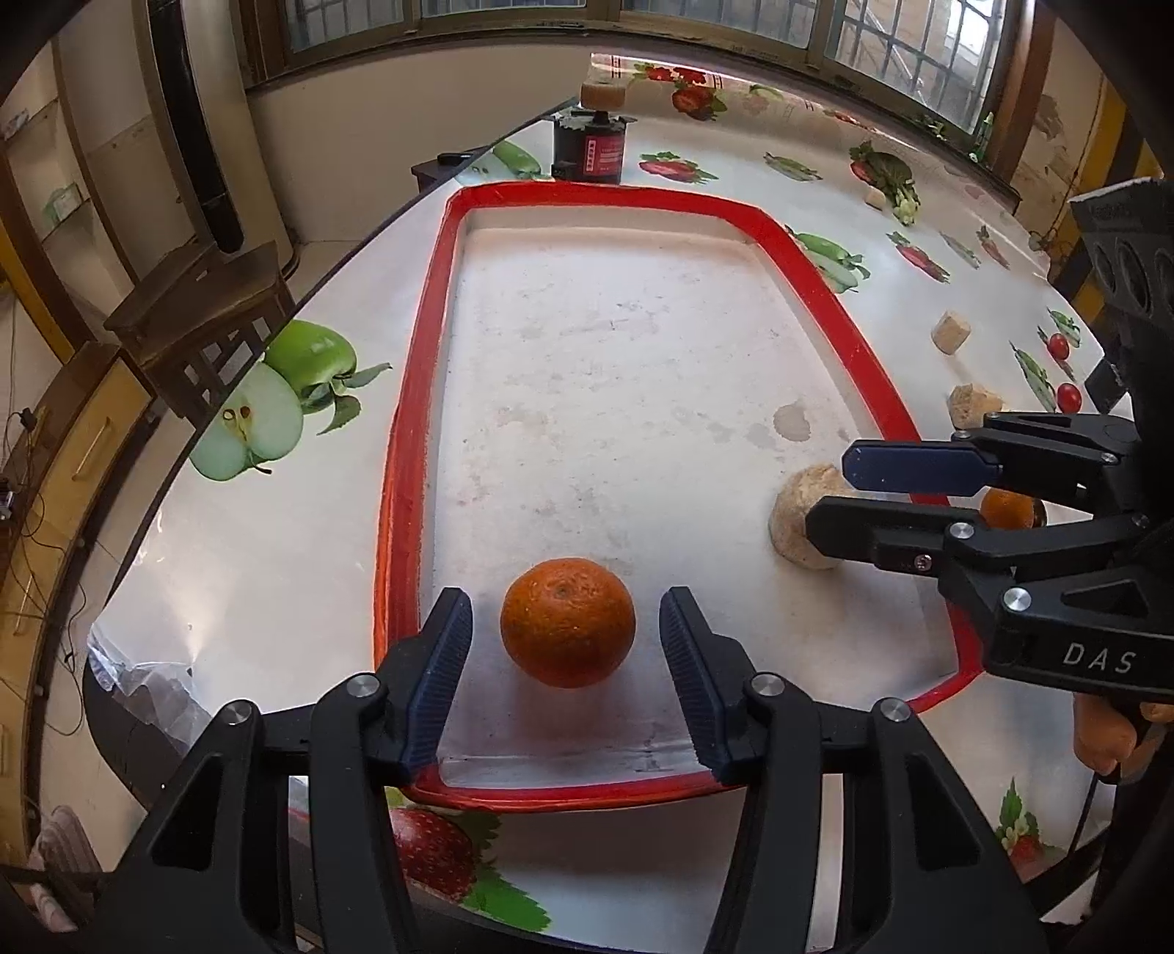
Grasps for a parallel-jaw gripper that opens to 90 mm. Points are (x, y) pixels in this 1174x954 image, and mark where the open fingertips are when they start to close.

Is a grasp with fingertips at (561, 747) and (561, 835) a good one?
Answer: Yes

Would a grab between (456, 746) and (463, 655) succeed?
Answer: No

